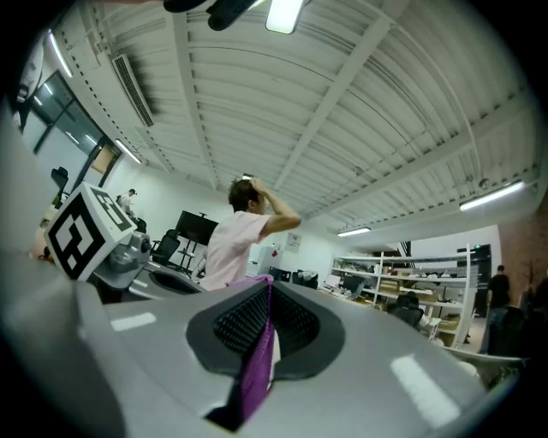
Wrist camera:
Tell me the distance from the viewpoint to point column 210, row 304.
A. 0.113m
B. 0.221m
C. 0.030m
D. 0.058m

D

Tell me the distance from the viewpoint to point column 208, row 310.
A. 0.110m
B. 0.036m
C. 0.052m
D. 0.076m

C

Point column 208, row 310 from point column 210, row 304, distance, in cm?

0.5cm.

